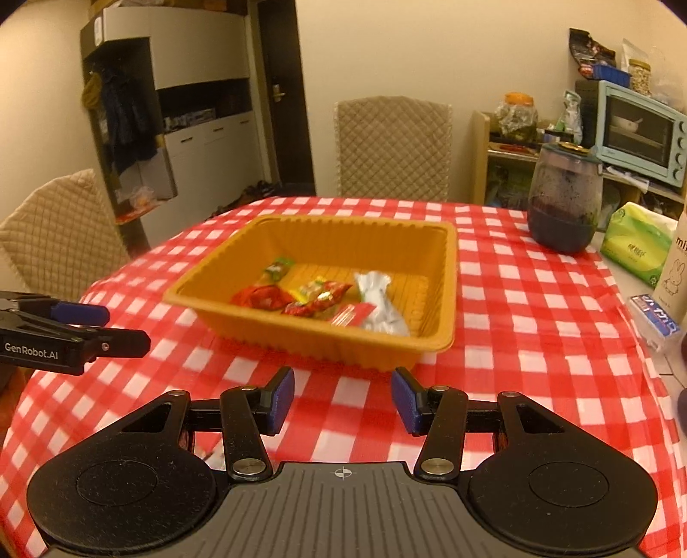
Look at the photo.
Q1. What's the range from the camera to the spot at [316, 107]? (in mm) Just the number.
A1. 1260

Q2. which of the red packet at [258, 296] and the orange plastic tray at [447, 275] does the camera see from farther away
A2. red packet

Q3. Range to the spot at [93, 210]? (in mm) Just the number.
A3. 783

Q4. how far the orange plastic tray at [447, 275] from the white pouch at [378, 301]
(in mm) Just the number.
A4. 73

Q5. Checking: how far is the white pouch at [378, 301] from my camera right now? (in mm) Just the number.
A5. 313

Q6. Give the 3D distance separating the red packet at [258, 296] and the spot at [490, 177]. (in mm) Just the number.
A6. 1184

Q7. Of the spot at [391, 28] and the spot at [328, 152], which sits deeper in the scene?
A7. spot at [328, 152]

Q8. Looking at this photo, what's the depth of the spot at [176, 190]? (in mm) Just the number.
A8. 2076

